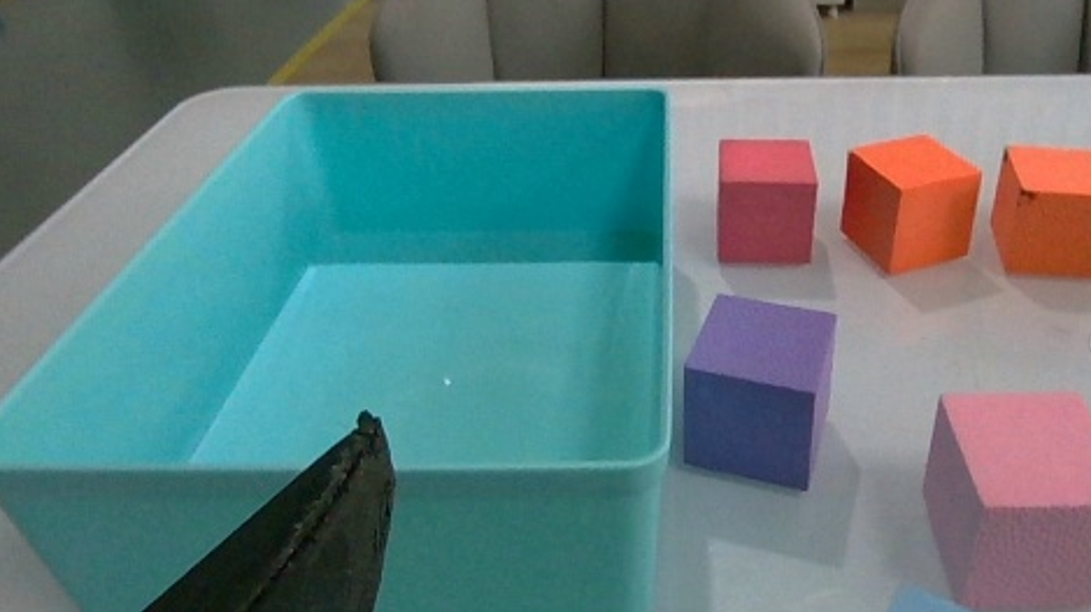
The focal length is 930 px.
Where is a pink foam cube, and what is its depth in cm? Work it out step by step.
Pixel: (1029, 496)
Edge pixels: (1031, 394), (1031, 610)
Size in pixels = 610 - 394 = 216 px
True size ≈ 8.4 cm
Depth = focal length * true size / size in pixels = 930 * 8.4 / 216 = 36.2 cm
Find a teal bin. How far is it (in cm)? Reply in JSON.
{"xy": [440, 264], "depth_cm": 58.6}
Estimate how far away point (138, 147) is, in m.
0.743
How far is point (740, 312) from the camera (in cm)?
43.4
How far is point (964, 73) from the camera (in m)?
0.987
